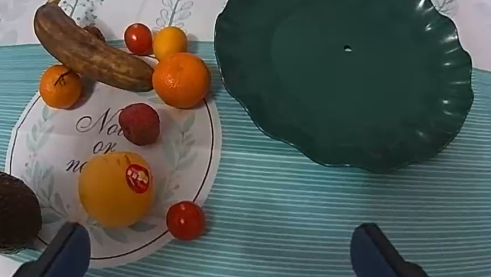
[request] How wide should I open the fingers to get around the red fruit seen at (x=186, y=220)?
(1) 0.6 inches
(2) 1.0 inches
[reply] (2) 1.0 inches
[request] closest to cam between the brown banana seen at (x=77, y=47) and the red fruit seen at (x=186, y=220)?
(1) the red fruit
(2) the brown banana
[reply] (1) the red fruit
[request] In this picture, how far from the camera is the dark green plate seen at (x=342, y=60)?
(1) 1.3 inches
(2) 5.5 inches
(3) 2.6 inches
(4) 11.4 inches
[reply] (4) 11.4 inches
